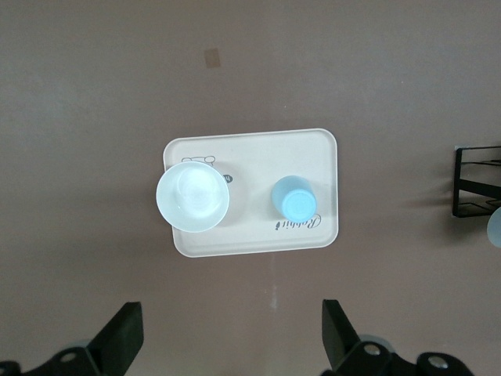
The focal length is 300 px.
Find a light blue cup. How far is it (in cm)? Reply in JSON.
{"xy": [293, 197], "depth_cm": 46.4}
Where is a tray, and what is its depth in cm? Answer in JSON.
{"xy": [253, 160], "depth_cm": 54.4}
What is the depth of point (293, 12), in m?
0.50
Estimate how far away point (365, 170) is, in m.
0.56
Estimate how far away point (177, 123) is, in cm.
52.8
